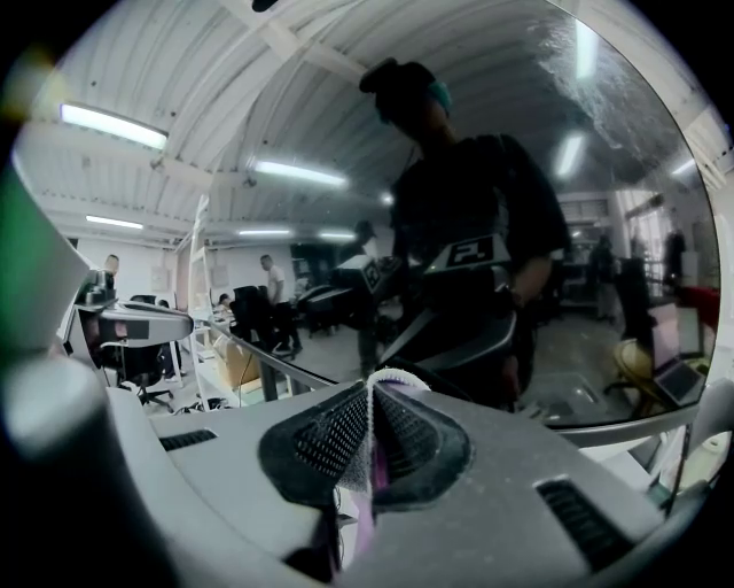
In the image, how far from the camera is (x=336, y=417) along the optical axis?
70 mm

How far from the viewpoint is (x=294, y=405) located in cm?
6.9

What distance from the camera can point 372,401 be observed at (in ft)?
0.307

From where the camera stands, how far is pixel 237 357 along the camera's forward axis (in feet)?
2.687

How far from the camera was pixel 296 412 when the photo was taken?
64 mm

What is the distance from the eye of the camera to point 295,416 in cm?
5.9

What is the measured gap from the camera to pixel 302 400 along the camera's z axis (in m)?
0.076

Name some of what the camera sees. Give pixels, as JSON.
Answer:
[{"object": "cloth", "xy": [359, 469]}, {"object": "TV screen", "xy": [482, 208]}]

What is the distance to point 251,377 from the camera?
86.0cm
